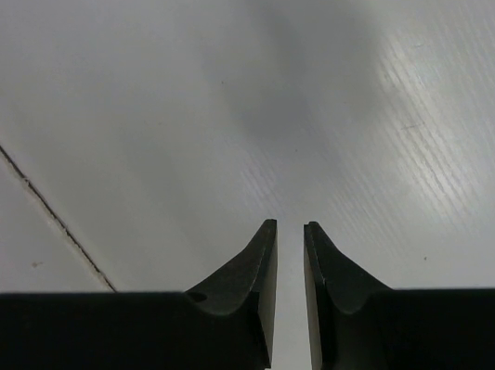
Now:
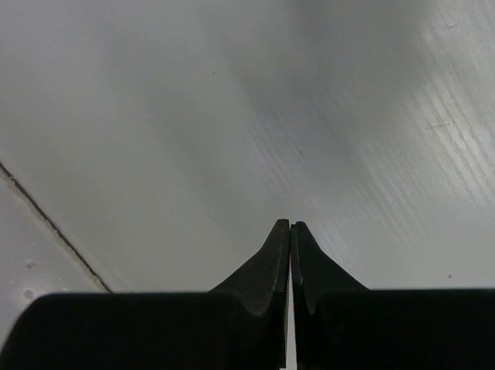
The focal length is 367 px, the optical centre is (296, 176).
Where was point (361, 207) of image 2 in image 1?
[348, 198]
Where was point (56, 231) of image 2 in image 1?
[64, 229]
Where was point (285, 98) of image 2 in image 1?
[283, 104]
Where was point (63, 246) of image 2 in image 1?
[71, 243]
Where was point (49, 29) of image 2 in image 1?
[76, 43]
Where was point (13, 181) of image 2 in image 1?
[27, 182]
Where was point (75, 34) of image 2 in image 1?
[100, 48]
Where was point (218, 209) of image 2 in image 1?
[221, 203]
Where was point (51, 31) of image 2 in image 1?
[78, 46]
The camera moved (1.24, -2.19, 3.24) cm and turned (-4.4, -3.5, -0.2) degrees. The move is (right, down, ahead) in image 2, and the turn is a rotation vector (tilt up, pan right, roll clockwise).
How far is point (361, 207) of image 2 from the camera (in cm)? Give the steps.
Match in image 1: (348, 198)
Lens distortion: small
With the camera's turn undone = (348, 198) rotated by (4.4, 3.5, 0.2) degrees = (371, 170)
Parallax in y = 170 - 207 = -37 px
Pixels from centre = 170 - 176 = -6 px
Depth = (focal length * move down - pixels from centre * move ahead) / parallax = (367 * (-2.19) - (-6) * 3.24) / (-37) = (-803.73 - (-19.44)) / (-37) = -784.29 / (-37) = 21.2 cm
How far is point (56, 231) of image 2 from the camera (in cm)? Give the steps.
Match in image 1: (64, 229)
Lens distortion: small
With the camera's turn undone = (64, 229) rotated by (4.4, 3.5, 0.2) degrees = (96, 198)
Parallax in x = 96 - 56 = 40 px
Pixels from centre = 96 - 296 = -200 px
Depth = (focal length * move right - pixels from centre * move ahead) / parallax = (367 * 1.24 - (-200) * 3.24) / 40 = (455.08 - (-648)) / 40 = 1103.08 / 40 = 27.6 cm
